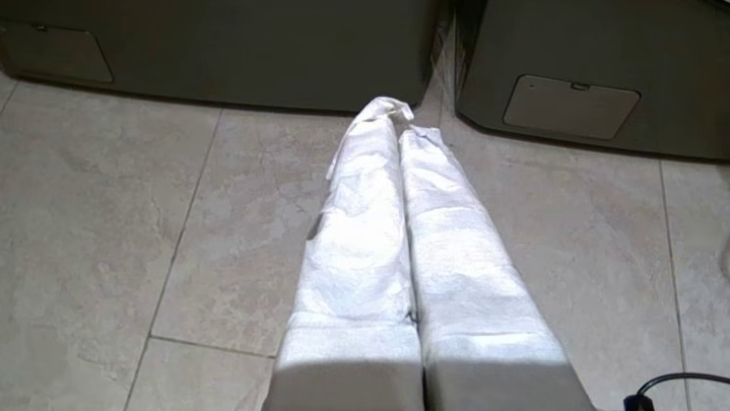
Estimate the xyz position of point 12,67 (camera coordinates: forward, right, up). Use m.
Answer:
(0.961, -0.555, 0.216)

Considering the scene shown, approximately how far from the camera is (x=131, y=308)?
33.00 inches

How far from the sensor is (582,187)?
96.3cm

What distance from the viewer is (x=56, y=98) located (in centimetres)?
99.8

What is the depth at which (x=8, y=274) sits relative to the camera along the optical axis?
2.787 ft

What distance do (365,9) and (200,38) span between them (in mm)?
235

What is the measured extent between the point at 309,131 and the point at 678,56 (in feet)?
1.71

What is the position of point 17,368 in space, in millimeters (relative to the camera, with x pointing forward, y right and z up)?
(794, -442, -206)

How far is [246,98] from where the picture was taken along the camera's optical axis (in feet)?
3.20

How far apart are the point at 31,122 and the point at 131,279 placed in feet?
1.08

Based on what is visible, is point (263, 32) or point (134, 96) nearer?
point (263, 32)

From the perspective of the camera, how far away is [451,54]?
41.48 inches

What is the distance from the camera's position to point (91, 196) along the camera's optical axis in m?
0.92

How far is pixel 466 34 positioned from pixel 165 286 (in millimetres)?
543

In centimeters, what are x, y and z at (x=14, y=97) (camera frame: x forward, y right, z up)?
(99.1, -56.8, 17.5)

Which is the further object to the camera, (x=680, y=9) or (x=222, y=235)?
(x=222, y=235)

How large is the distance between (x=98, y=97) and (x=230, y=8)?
0.34 metres

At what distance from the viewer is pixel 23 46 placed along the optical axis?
0.91m

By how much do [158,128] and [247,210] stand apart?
21.0 cm

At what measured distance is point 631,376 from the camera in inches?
32.61
